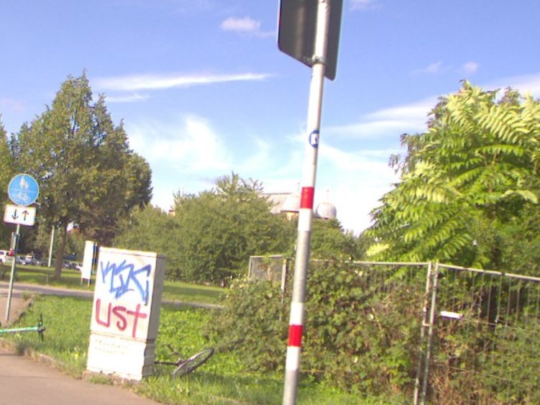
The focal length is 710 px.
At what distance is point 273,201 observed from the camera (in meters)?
63.2

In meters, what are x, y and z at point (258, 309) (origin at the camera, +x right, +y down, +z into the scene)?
(-0.20, 1.72, 11.95)

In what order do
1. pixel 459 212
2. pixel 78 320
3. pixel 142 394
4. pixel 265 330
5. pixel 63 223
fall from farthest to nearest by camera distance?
pixel 63 223
pixel 78 320
pixel 265 330
pixel 459 212
pixel 142 394

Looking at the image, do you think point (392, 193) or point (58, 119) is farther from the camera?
point (58, 119)

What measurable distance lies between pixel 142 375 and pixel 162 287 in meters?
1.02

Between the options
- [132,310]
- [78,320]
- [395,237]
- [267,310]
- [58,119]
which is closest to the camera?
[132,310]

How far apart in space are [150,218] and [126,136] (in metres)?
42.4

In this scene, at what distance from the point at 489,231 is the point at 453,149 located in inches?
81.4

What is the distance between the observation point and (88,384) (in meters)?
7.71

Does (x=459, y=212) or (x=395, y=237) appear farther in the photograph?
(x=395, y=237)

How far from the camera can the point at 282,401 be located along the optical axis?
24.8 ft

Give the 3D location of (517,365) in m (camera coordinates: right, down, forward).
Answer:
(2.96, 1.94, 9.31)

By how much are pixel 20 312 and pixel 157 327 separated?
6.78 metres

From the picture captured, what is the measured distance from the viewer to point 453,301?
981 centimetres

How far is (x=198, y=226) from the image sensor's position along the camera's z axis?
60699 millimetres

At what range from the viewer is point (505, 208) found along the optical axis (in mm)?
11343

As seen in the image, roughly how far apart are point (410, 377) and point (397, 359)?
721 mm

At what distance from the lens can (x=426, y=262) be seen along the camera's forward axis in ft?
31.4

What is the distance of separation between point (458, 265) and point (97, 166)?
2065 centimetres

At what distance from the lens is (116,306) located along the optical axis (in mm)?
8109

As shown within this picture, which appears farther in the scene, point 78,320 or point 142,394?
point 78,320

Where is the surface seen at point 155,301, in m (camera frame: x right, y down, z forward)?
(-1.31, 1.10, 8.07)

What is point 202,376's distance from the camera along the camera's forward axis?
9332mm
